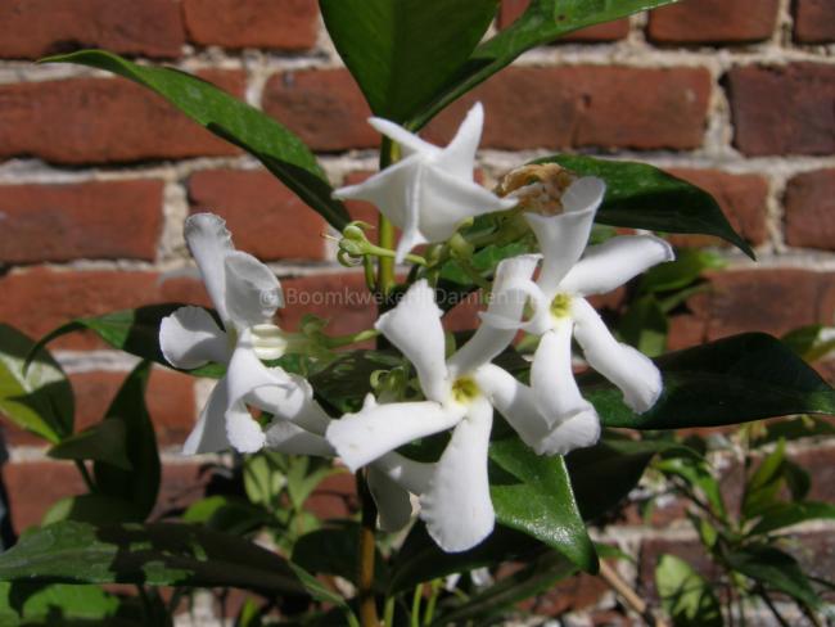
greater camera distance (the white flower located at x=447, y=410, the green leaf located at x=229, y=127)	The green leaf
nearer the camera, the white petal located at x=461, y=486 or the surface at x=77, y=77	The white petal located at x=461, y=486
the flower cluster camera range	123 mm
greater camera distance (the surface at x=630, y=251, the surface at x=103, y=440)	The surface at x=103, y=440
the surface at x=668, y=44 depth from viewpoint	231 mm
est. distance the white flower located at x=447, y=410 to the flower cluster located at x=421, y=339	10 mm
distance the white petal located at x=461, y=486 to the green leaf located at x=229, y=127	63 mm
